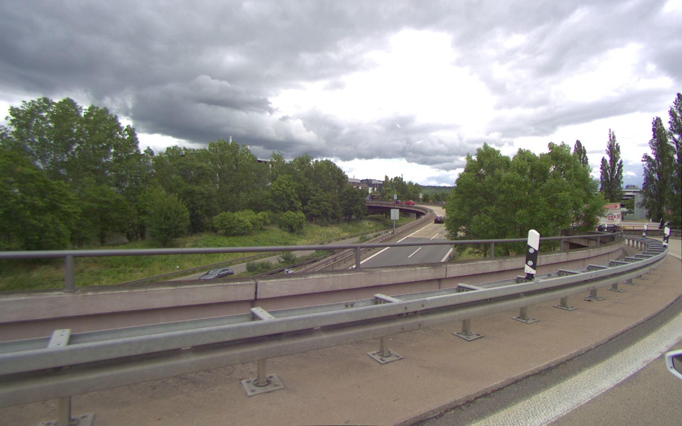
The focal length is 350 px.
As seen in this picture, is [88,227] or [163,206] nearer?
[88,227]

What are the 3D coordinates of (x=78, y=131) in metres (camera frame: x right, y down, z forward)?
(-38.76, -11.79, 51.09)

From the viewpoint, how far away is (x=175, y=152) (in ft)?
252

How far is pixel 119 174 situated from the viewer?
60425 mm

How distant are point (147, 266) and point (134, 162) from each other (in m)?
23.0

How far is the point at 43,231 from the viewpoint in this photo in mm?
34708

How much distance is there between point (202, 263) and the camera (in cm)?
4650

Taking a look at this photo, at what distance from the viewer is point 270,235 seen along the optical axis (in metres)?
71.1

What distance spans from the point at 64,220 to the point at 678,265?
2212 inches

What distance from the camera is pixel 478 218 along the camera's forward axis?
18.4m

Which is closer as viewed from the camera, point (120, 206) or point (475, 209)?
point (475, 209)

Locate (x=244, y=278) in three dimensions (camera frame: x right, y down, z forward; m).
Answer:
(-10.89, 6.63, 38.46)

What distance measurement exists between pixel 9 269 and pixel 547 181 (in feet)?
161

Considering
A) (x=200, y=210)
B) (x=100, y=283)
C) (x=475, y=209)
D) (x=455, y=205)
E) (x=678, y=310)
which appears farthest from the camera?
(x=200, y=210)

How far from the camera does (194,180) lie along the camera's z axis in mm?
72349

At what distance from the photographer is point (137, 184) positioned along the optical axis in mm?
60099

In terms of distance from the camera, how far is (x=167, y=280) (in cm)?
3917

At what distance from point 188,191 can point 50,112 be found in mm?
21994

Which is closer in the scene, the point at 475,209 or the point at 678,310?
the point at 678,310

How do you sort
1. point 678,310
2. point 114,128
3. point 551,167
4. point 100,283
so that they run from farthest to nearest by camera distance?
1. point 114,128
2. point 100,283
3. point 551,167
4. point 678,310

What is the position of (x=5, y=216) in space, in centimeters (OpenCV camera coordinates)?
(-3202, 6, 3315)

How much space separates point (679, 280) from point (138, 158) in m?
70.0

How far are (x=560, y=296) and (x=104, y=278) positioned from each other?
1719 inches
